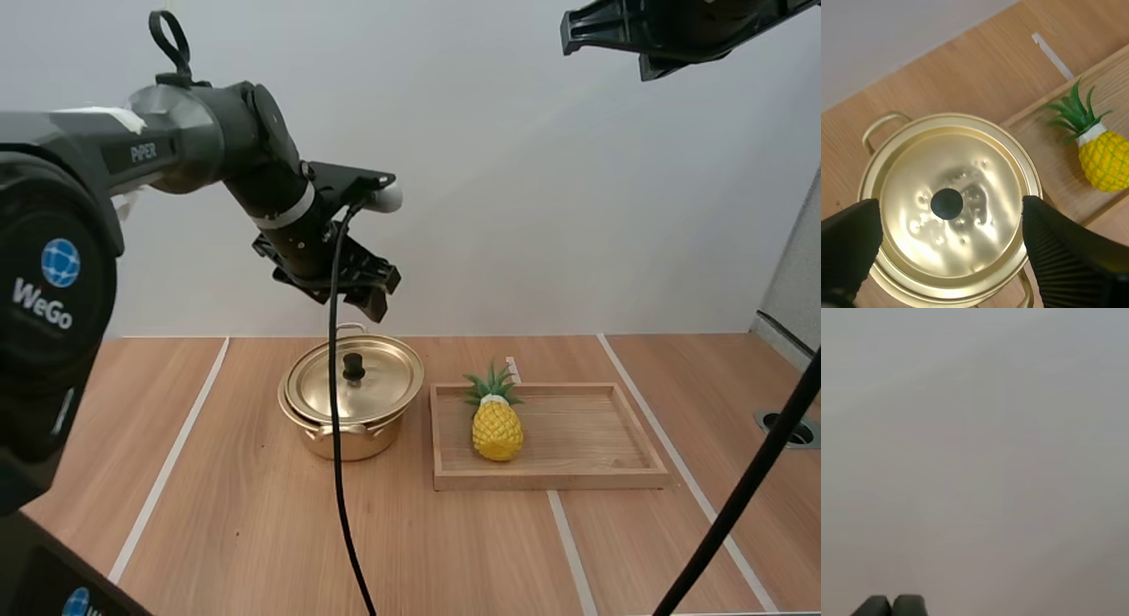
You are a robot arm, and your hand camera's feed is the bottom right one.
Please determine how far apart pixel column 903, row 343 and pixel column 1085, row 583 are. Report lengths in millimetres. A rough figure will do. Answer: 366 mm.
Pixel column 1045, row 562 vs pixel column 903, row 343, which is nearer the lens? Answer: Pixel column 903, row 343.
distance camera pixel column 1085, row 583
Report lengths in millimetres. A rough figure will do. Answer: 555 mm.
